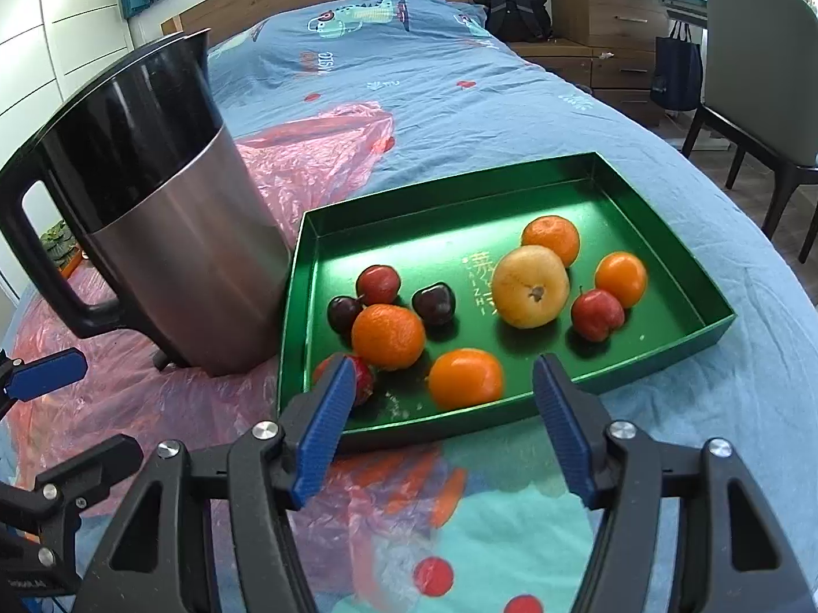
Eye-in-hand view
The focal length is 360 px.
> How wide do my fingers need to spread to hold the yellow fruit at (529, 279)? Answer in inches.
2.0 inches
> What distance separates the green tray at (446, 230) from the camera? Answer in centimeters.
31.8 centimeters
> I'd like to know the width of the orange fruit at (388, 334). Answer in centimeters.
4.6 centimeters
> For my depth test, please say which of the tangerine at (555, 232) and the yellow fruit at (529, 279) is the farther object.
the tangerine
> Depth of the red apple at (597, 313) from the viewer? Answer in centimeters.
20.5 centimeters
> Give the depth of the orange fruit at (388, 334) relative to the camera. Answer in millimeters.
203 millimeters
